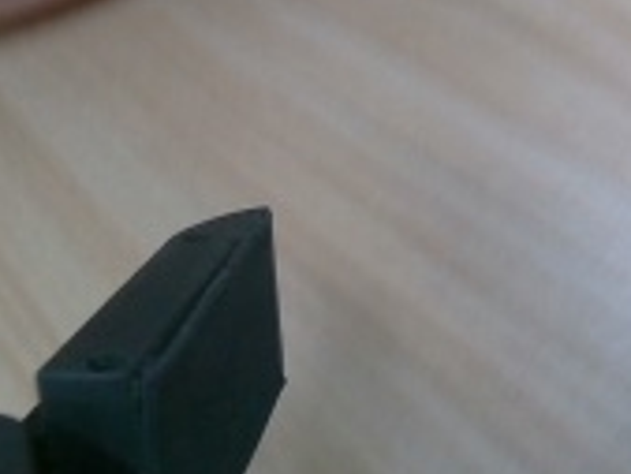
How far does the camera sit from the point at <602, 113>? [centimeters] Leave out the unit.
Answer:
13.8
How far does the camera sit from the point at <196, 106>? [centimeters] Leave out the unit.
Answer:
15.8
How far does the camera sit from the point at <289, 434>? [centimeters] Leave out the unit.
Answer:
12.2
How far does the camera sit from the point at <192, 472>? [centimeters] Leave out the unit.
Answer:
7.4
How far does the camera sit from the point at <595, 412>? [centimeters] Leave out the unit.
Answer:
11.3
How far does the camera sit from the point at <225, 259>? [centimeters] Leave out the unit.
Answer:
8.6
